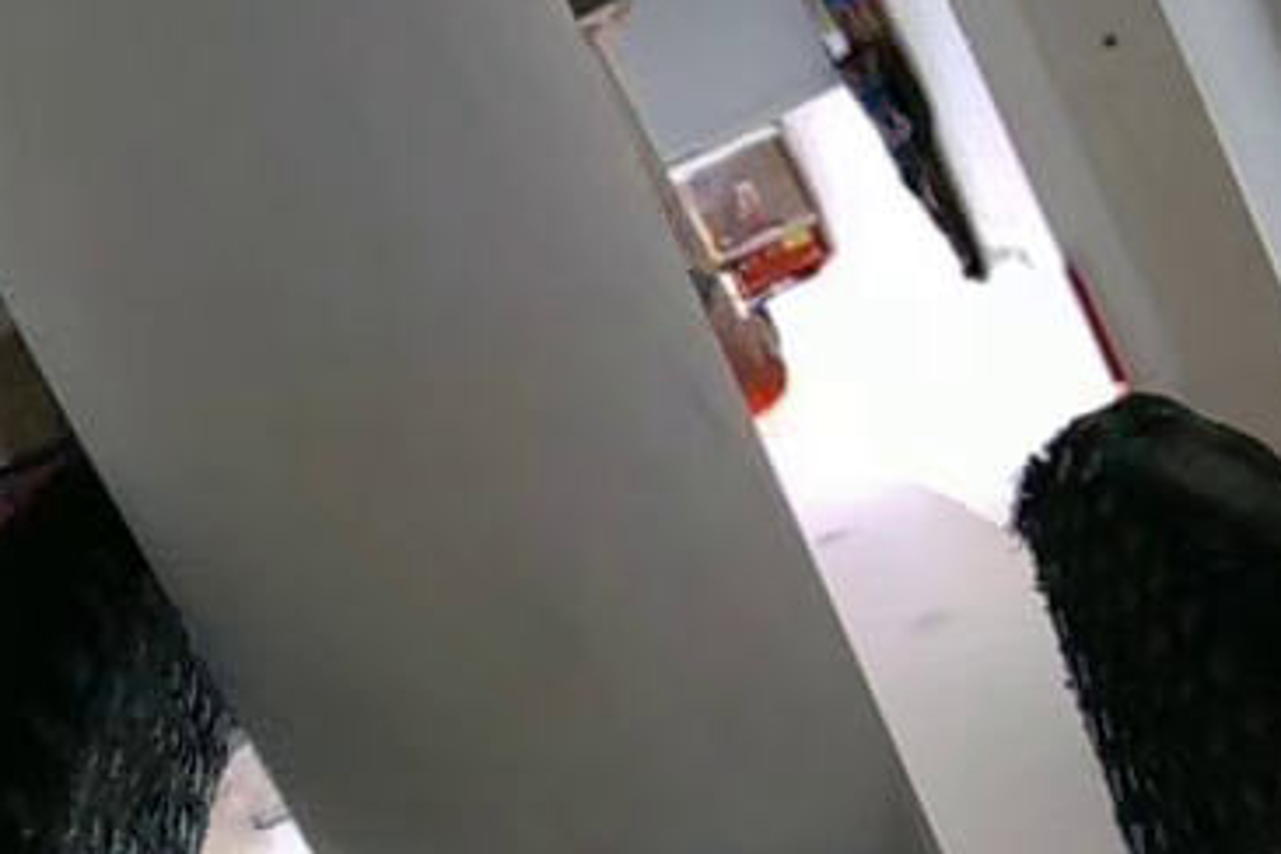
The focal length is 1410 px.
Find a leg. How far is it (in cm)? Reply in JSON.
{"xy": [348, 404], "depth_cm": 7.0}
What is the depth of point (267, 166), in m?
0.068
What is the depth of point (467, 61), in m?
0.070
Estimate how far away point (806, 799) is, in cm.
7.7
